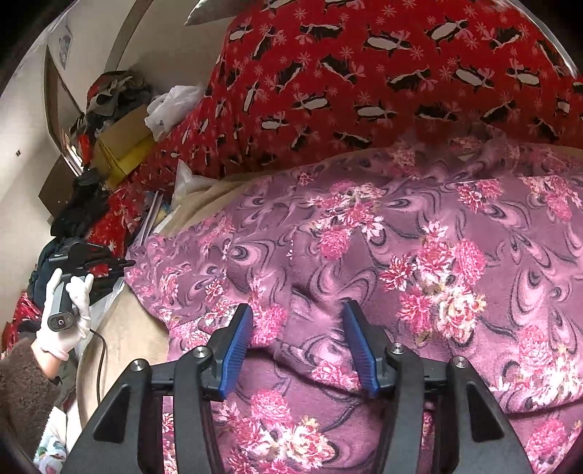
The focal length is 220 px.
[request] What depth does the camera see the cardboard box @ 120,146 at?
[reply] Roughly 53.2 centimetres from the viewpoint.
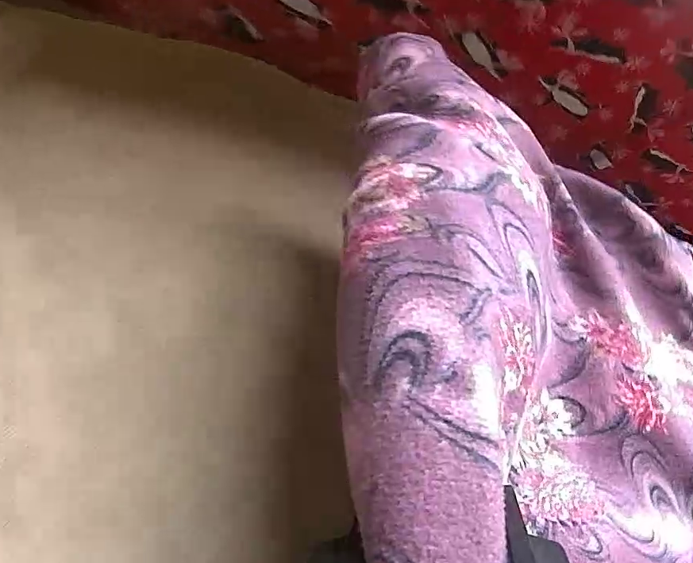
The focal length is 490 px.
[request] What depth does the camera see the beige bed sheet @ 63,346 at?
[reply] Roughly 18.9 centimetres from the viewpoint.
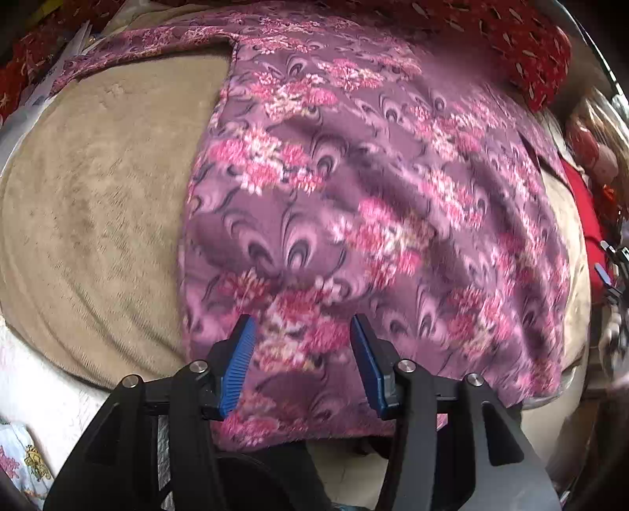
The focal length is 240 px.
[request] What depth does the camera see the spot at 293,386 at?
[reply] Roughly 13.6 centimetres from the viewpoint.
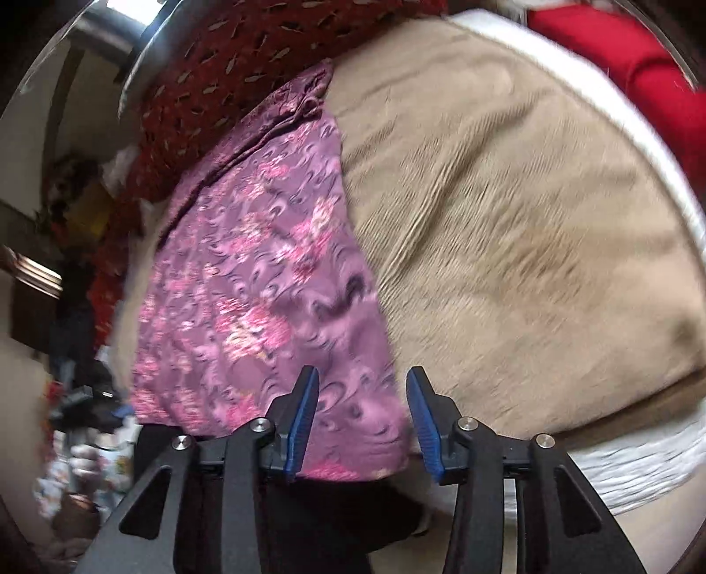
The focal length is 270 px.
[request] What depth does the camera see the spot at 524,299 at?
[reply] Roughly 11.8 centimetres from the viewpoint.
